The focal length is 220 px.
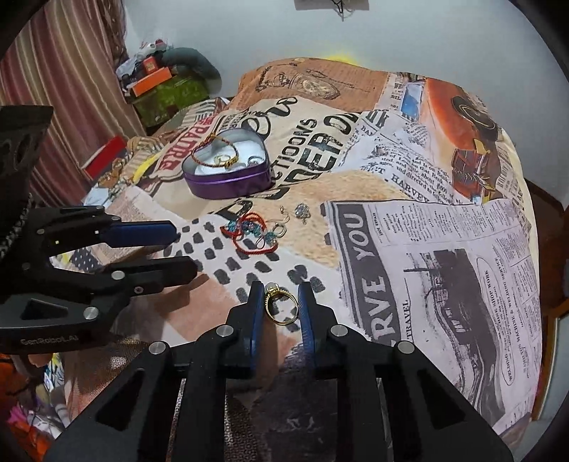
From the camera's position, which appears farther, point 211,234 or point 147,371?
point 211,234

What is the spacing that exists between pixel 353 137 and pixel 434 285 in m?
0.226

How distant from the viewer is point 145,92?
3.535 feet

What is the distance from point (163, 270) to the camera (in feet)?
0.359

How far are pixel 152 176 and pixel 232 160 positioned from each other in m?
0.121

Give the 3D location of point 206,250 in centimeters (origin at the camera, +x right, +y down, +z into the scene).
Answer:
(-5.1, 1.1, 15.0)

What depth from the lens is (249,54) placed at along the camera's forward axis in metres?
1.100

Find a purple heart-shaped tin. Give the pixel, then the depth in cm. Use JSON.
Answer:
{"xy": [228, 185], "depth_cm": 21.9}

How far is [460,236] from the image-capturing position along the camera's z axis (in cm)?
16.3

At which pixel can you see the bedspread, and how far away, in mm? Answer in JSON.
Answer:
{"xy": [427, 249], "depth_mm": 151}

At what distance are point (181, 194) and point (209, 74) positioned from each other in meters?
1.603

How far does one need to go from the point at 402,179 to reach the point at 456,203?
0.268 feet

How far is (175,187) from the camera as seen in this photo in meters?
0.245

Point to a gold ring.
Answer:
[281,306]

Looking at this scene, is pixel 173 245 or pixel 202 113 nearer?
pixel 173 245

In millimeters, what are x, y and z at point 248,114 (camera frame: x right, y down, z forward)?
(-47, -196, 318)

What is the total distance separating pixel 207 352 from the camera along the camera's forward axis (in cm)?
6.6

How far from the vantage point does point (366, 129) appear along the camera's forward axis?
283mm

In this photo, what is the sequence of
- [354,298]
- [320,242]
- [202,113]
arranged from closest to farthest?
1. [354,298]
2. [320,242]
3. [202,113]

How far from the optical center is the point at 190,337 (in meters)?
0.105
